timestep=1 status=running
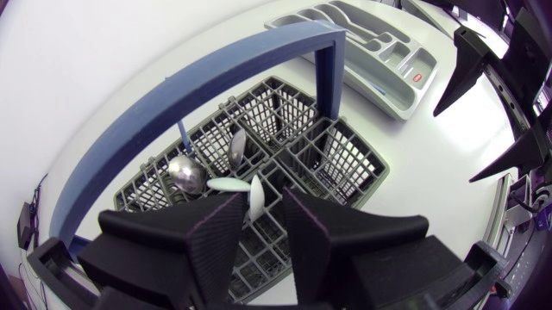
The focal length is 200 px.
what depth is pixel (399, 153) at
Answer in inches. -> 10.1
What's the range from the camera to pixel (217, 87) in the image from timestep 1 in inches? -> 2.5
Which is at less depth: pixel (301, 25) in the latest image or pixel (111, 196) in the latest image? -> pixel (301, 25) in the latest image
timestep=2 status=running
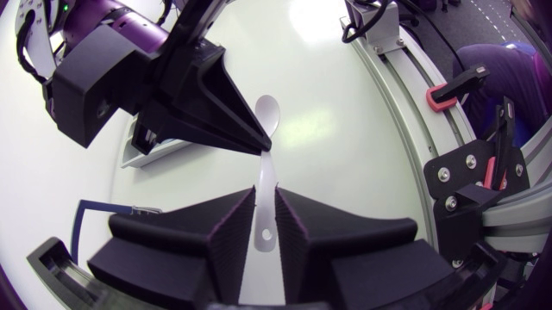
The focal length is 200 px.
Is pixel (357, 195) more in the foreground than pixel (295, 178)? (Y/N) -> Y
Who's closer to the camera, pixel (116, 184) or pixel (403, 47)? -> pixel (403, 47)
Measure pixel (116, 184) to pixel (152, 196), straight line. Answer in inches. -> 13.2
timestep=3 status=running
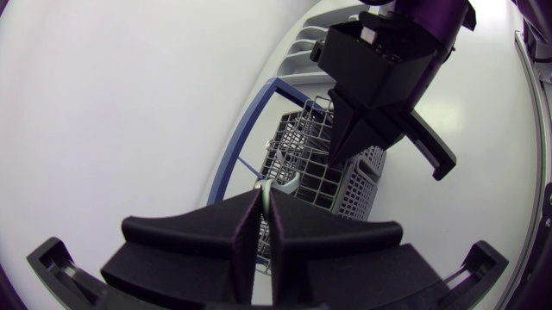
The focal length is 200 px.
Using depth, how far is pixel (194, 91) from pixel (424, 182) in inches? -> 28.1
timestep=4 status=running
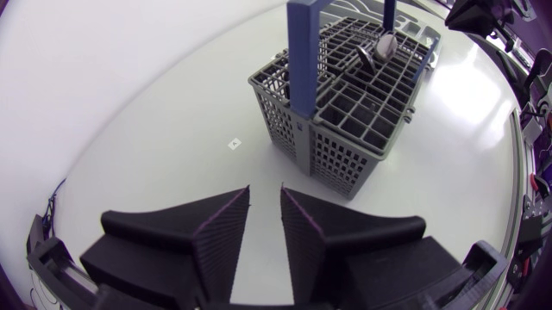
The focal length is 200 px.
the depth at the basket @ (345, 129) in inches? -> 5.6
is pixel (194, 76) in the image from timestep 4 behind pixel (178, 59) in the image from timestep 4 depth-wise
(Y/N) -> N
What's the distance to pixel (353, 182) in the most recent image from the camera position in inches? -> 7.2
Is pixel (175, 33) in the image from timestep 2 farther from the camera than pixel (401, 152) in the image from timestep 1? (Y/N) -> N
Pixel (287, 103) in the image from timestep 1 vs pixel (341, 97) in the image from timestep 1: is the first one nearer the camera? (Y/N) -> Y
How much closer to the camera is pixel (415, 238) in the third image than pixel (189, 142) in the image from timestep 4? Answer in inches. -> 5.4
